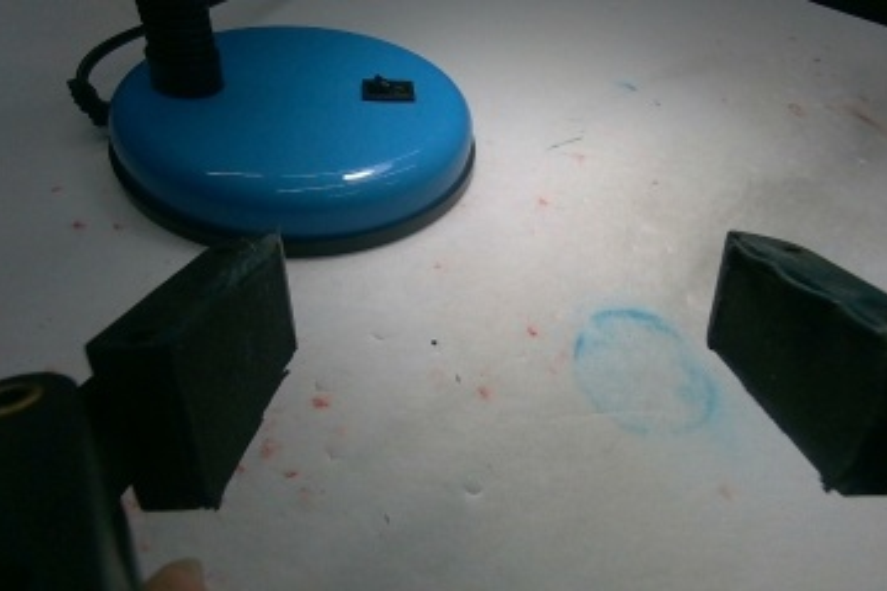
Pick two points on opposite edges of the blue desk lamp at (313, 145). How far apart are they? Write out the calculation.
Physical size ≈ 13.2 cm
Edges: (112, 102), (466, 178)
Apparent size = √((466 - 112)² + (178 - 102)²) = 362 px
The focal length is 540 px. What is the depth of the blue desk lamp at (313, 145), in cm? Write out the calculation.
Distance from the camera = focal length × physical size / apparent size = 540 × 13.2 / 362 = 19.7 cm
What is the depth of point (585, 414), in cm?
15.6
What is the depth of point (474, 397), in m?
0.155
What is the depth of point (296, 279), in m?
0.178
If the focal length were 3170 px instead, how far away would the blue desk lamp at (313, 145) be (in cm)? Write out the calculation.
Distance from the camera = focal length × physical size / apparent size = 3170 × 13.2 / 362 = 115.6 cm
